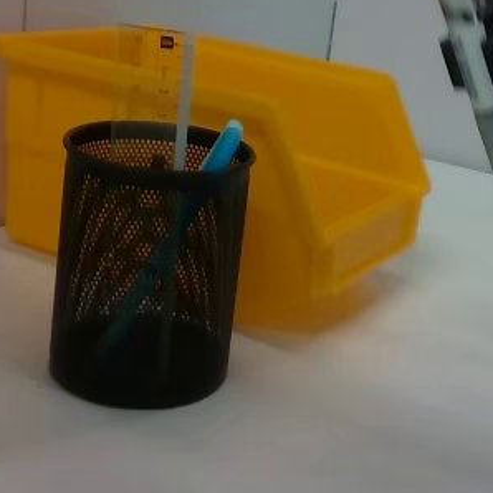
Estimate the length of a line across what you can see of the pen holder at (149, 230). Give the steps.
Real size: about 7.5 cm
Edge pixels: (58, 259), (236, 272)
Size in the image = sqrt((236 - 58)^2 + (272 - 259)^2) = 178 px
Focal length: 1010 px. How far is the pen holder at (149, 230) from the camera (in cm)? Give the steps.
Distance from the camera = focal length * real size / size in the image = 1010 * 7.5 / 178 = 42.6 cm
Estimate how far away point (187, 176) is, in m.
0.399
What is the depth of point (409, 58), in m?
0.921
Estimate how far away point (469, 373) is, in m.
0.494
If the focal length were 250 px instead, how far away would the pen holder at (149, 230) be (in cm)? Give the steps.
Distance from the camera = focal length * real size / size in the image = 250 * 7.5 / 178 = 10.5 cm
